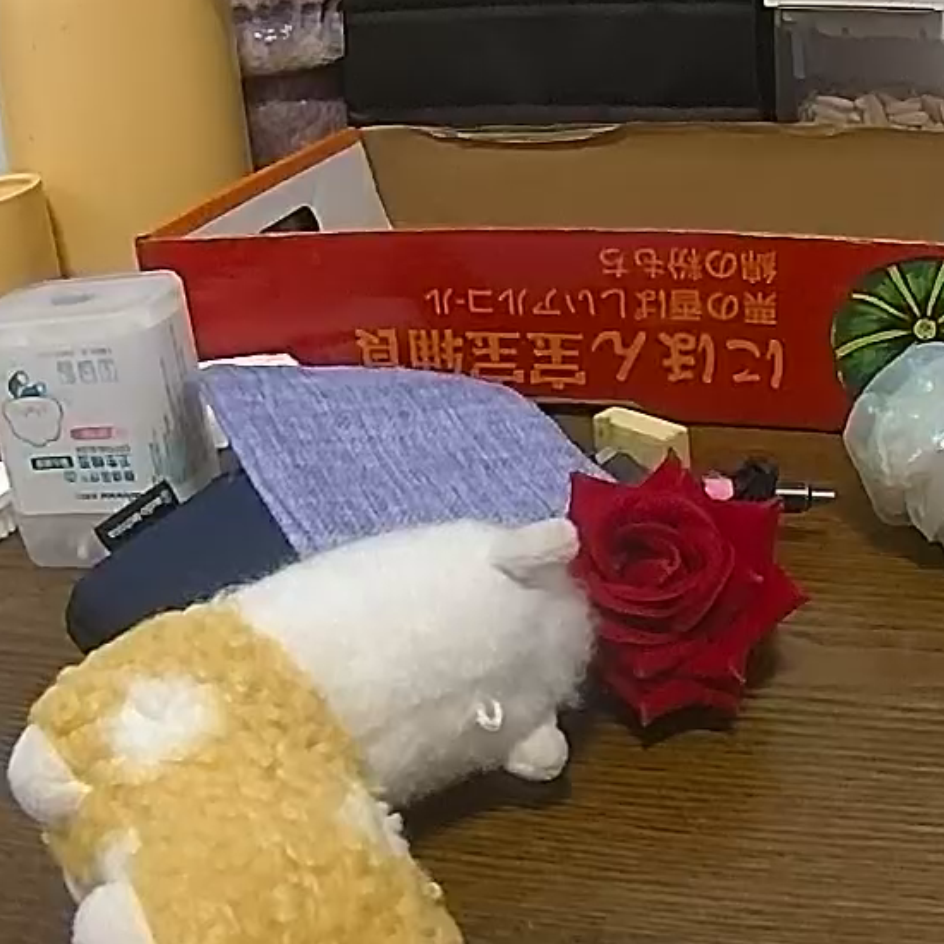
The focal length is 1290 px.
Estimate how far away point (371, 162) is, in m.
0.632
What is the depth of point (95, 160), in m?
0.601
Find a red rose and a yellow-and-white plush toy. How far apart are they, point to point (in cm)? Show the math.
Red rose: pixel (677, 589), depth: about 26.5 cm
Yellow-and-white plush toy: pixel (299, 778), depth: about 20.5 cm
Difference across the image: about 7.4 cm
Depth difference = 26.5 - 20.5 = 6.0 cm
Straight-line distance = sqrt(difference across the image^2 + depth difference^2) = sqrt(7.4^2 + 6.0^2) = 9.5 cm
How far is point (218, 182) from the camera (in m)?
0.646
